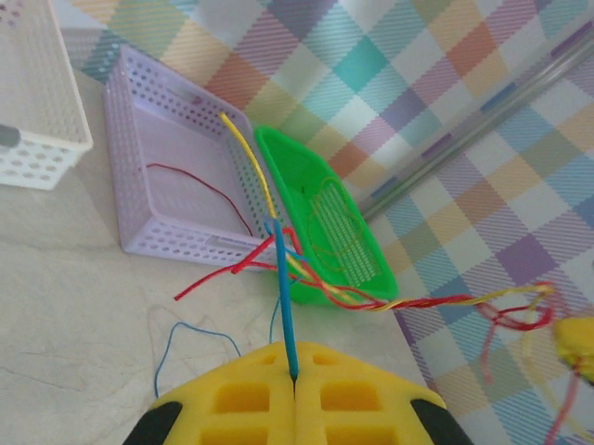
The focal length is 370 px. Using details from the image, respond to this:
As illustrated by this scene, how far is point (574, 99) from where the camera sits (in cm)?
80.7

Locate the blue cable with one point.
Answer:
(283, 286)

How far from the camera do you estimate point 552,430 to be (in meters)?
0.665

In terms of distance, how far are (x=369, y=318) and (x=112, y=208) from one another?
536mm

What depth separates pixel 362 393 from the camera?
7.1cm

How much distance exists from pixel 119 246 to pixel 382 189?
30.64 inches

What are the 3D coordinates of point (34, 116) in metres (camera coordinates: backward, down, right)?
(-0.433, -0.129, -0.309)

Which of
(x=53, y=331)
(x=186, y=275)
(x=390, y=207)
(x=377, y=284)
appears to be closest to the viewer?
(x=53, y=331)

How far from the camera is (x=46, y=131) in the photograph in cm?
42.0

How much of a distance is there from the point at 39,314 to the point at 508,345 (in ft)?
2.691

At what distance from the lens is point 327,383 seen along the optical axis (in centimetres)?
7.0

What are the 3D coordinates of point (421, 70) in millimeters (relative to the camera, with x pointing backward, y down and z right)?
(-762, -322, 274)

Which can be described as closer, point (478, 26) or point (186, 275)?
point (186, 275)

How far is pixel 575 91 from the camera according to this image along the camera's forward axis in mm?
809

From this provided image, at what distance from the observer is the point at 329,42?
2.164ft

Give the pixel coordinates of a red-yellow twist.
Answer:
(408, 301)

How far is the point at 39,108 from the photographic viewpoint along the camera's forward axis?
437 millimetres

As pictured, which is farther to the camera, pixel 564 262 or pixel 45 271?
pixel 564 262

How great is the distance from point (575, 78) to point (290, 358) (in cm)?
104.2
